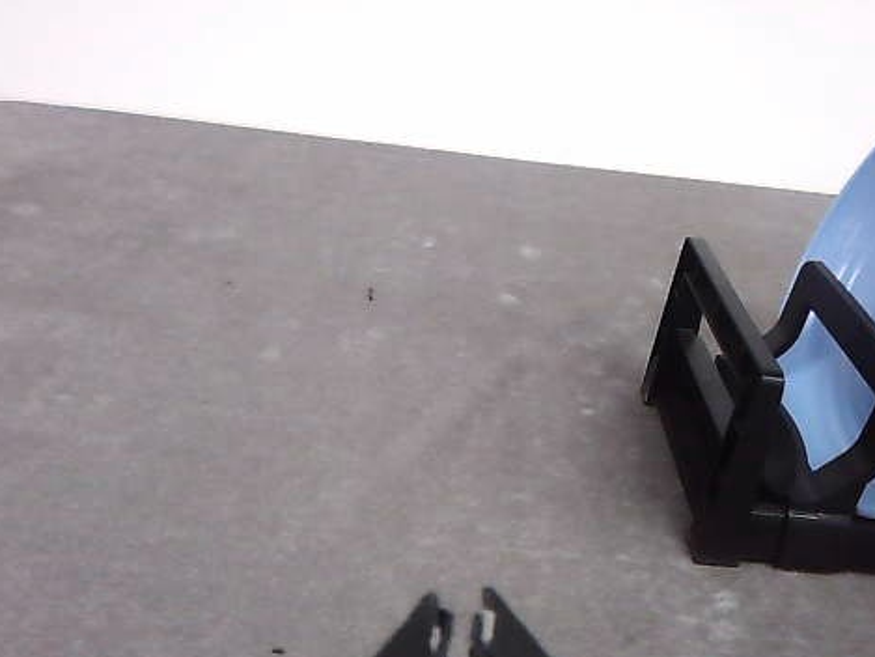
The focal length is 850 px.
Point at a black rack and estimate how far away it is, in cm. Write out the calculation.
Pixel: (775, 510)
Edges: (830, 572), (853, 299)
Apparent size = sqrt((853 - 830)^2 + (572 - 299)^2) = 274 px
Actual size ≈ 10.5 cm
Depth = focal length * actual size / apparent size = 850 * 10.5 / 274 = 32.6 cm
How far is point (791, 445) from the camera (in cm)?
33.7
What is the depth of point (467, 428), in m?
0.368
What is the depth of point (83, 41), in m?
0.665
